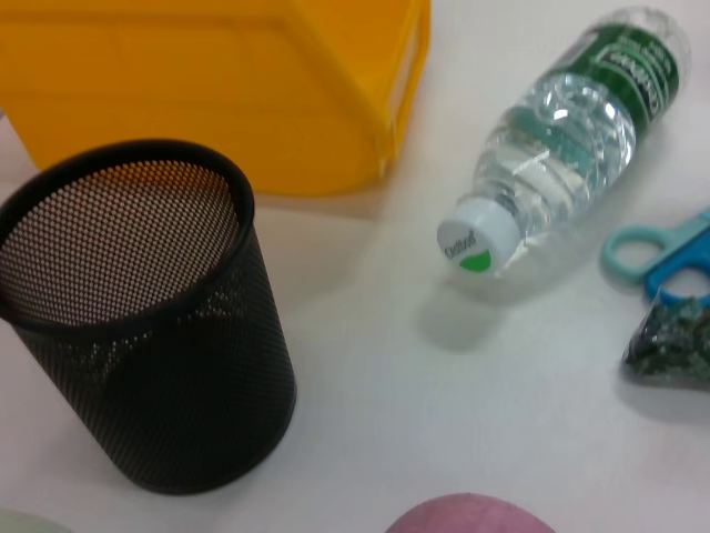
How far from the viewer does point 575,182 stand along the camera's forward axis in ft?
0.968

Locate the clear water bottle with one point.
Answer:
(560, 133)

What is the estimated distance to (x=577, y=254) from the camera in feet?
1.032

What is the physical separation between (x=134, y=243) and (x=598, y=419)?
0.605ft

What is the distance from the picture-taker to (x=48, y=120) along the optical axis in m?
0.350

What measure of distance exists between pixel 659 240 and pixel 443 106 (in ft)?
0.499

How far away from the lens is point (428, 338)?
0.289 meters

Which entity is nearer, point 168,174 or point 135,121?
point 168,174

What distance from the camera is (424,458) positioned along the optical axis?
25.3 cm

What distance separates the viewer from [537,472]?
0.805ft

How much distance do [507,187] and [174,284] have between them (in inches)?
5.57

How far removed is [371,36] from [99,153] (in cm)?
22.1

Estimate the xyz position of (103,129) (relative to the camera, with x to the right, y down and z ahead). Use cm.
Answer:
(-12.3, -7.1, 34.5)

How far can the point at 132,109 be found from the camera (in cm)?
32.8

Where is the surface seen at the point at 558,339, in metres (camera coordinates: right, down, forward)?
(0.088, 0.029, 0.283)

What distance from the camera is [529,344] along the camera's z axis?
0.283m

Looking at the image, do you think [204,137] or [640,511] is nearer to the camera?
[640,511]

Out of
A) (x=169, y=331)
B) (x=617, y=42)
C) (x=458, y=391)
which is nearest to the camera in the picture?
(x=169, y=331)
